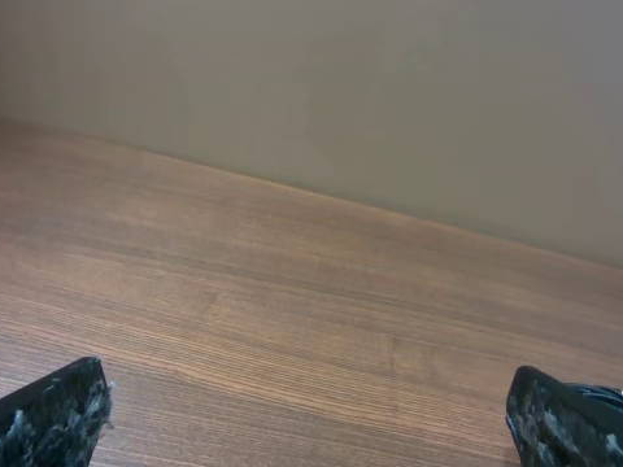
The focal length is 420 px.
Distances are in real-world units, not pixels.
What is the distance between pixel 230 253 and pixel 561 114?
46.8cm

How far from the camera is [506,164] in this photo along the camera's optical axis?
59.3 cm

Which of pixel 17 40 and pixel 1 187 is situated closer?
pixel 1 187

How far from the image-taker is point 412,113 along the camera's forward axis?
1.887 feet

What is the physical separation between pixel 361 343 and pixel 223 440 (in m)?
0.147

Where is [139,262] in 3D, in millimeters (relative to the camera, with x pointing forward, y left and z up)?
(397, 163, -28)

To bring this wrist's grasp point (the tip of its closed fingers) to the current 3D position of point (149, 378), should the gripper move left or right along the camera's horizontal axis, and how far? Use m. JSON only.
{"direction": "left", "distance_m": 0.111}

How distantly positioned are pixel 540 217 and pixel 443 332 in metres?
0.330

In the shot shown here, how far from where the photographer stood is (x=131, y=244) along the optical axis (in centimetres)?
41.9

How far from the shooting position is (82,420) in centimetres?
8.5

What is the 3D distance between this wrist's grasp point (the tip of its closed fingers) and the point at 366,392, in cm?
24.6

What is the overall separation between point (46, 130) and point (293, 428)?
58.1 centimetres

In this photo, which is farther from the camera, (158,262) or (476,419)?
(158,262)

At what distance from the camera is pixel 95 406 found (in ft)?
0.297

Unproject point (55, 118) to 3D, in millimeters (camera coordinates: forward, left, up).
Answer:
(632, 387, 173)

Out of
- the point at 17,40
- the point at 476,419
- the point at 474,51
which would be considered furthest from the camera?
the point at 17,40

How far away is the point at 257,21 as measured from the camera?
542 mm

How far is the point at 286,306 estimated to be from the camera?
0.387 m

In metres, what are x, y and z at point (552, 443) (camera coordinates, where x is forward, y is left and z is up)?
(0.080, -0.046, -0.040)

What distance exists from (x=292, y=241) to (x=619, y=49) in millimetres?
466

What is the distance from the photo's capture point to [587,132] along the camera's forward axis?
0.561 metres

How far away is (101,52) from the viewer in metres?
0.580

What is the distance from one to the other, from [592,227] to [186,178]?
0.597 metres

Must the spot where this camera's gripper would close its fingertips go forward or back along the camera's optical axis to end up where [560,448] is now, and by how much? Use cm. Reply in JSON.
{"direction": "back", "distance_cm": 1.8}

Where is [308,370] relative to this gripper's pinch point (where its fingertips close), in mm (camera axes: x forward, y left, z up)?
(232, 2, -73)

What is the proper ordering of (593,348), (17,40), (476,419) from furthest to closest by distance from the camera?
(17,40) → (593,348) → (476,419)

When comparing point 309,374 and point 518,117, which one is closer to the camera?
point 309,374
